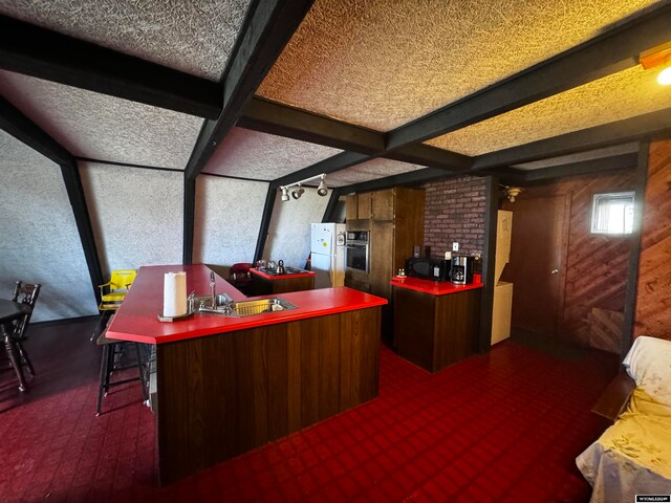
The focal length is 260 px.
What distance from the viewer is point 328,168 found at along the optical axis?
327cm

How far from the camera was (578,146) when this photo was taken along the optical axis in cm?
223

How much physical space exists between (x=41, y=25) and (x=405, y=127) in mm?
2095

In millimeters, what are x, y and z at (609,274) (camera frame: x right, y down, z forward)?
(3575, 294, 3422)

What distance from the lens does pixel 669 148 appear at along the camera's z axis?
2.07m

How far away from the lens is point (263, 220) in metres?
4.90

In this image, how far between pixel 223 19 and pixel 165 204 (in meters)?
3.55

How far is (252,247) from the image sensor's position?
5.24m

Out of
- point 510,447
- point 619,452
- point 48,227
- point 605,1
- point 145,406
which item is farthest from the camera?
point 48,227

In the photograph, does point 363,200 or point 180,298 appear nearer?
point 180,298

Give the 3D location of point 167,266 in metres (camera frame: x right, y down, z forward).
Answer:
(-2.83, 0.26, 4.42)

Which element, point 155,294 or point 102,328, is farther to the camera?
point 102,328

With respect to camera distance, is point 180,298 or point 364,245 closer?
point 180,298

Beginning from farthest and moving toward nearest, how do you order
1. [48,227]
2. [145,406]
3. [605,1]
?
[48,227] > [145,406] > [605,1]

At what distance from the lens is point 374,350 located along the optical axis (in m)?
2.49

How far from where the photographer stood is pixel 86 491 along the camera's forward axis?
157cm

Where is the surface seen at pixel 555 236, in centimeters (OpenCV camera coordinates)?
(323, -22, 386)

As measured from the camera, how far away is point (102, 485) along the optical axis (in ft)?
5.28

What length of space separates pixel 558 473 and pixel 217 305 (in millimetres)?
2744

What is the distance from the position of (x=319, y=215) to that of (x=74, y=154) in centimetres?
378

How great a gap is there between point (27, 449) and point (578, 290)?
19.5ft

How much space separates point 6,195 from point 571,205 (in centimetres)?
715

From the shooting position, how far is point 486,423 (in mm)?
2172
